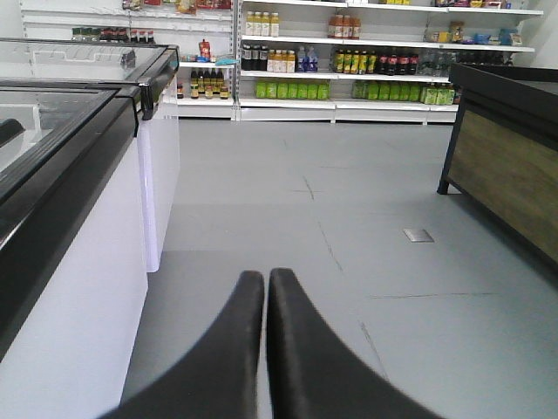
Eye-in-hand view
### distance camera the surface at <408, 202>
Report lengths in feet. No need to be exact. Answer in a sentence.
From where the picture was taken, the surface at <408, 202> is about 8 feet away.

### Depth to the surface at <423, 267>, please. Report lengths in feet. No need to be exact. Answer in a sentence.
The surface at <423, 267> is at a depth of 6 feet.

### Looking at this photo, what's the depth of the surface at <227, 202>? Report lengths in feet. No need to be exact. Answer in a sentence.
From the lens, the surface at <227, 202> is about 8 feet away.

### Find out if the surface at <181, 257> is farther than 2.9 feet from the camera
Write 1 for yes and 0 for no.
1

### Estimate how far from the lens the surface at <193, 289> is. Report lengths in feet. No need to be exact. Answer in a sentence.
The surface at <193, 289> sits 5 feet from the camera.

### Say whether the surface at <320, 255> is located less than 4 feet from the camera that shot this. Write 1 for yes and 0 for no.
0

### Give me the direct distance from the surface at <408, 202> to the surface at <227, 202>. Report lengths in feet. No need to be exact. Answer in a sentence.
The distance from the surface at <408, 202> to the surface at <227, 202> is 3 feet.

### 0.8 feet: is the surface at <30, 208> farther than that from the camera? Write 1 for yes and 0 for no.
1

